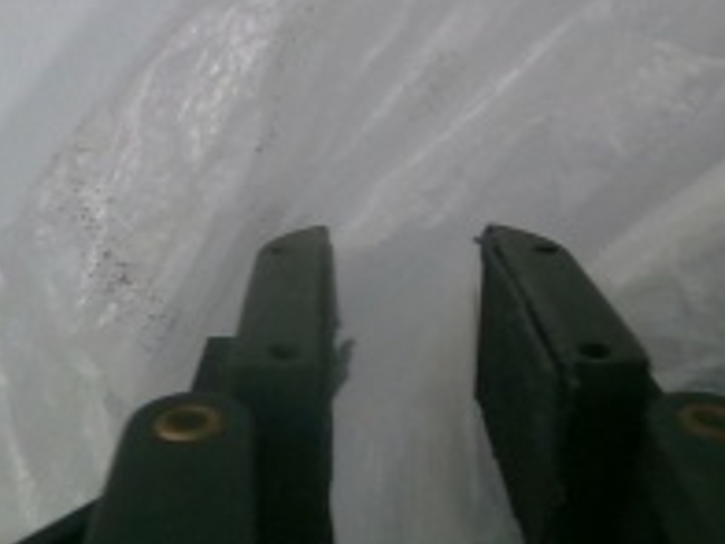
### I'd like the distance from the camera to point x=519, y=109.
about 13.8 cm

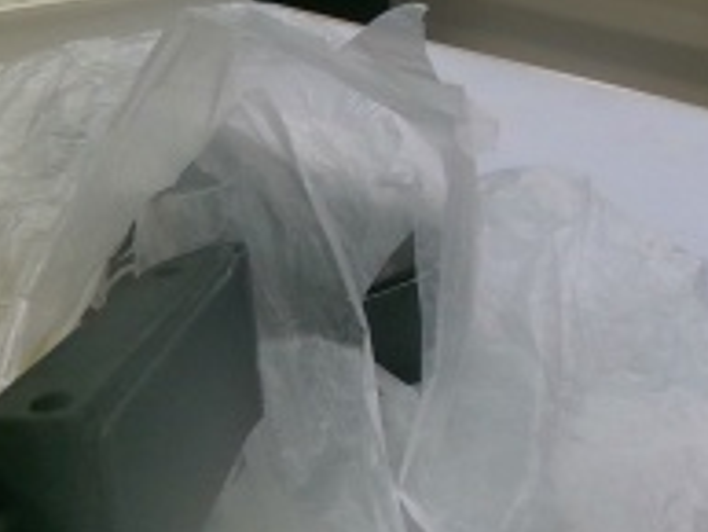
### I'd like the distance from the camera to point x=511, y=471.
about 24.1 cm

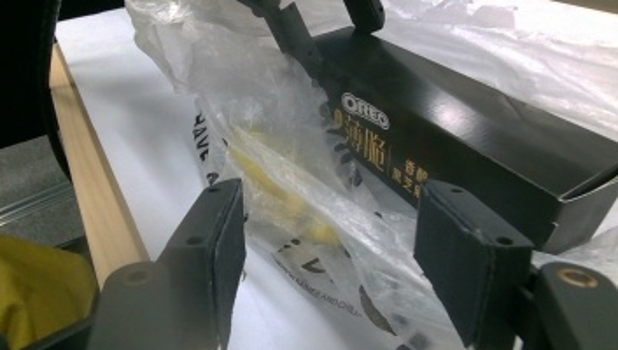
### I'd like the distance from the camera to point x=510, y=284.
about 7.1 cm

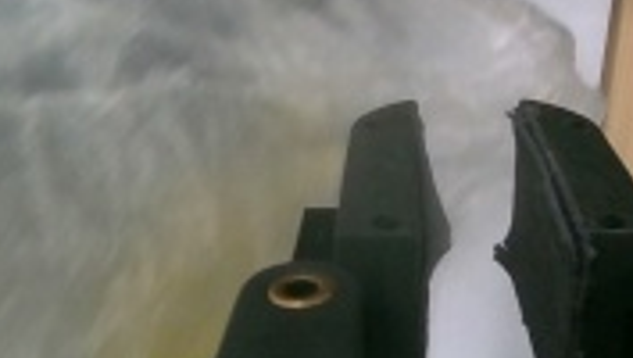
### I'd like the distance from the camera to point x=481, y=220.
about 19.9 cm

